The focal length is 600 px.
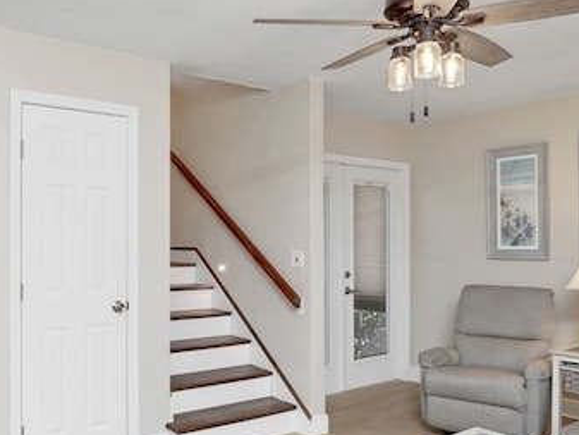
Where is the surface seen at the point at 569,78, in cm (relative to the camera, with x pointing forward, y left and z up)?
(403, -189, 93)

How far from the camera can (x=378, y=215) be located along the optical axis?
554 centimetres

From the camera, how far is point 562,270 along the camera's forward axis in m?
4.50

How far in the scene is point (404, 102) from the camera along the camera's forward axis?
4.78 metres

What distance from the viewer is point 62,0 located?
2769 millimetres

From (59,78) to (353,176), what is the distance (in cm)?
279

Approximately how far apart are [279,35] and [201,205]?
7.35 feet

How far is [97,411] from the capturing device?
3.43 m

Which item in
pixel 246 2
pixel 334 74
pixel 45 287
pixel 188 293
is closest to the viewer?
pixel 246 2

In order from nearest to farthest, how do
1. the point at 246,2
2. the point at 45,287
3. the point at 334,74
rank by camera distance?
1. the point at 246,2
2. the point at 45,287
3. the point at 334,74

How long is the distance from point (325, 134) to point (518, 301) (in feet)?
6.85

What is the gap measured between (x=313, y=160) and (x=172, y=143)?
2087 mm

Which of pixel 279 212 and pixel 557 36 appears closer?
pixel 557 36

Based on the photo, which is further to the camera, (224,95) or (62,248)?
(224,95)

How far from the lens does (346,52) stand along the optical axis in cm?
355

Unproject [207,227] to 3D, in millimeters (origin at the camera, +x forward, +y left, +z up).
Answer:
(5107, 704, -92)

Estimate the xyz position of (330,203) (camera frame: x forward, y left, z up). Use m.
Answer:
(5.22, -0.36, 0.12)

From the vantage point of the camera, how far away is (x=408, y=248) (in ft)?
18.4

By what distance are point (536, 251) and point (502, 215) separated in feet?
1.37

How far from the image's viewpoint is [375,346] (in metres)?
5.47

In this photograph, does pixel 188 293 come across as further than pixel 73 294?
Yes

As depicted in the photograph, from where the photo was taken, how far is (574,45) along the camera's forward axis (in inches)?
133

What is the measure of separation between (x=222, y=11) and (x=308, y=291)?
77.9 inches
